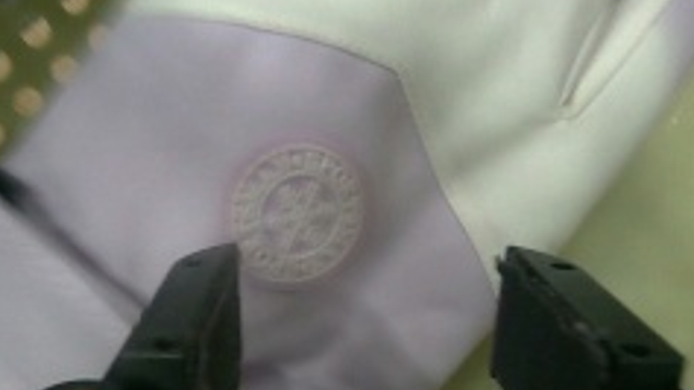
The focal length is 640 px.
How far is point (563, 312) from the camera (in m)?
0.08
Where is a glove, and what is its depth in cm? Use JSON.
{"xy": [364, 101], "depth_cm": 11.7}
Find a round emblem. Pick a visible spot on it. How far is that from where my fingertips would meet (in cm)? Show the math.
Where the fingertips would meet: pixel (356, 306), depth ≈ 11.2 cm
Round emblem: pixel (297, 209), depth ≈ 11.3 cm
Forward = object depth - fingertip depth = 11.3 - 11.2 = 0.1 cm
Right of the fingertips ≈ -1.0 cm
Down from the fingertips ≈ -1.7 cm
Straight-line distance = √(forward² + right² + down²) = √(0.1² + (-1.0)² + (-1.7)²) = 2.0 cm
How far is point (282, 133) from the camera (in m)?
0.11
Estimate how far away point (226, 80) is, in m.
0.11
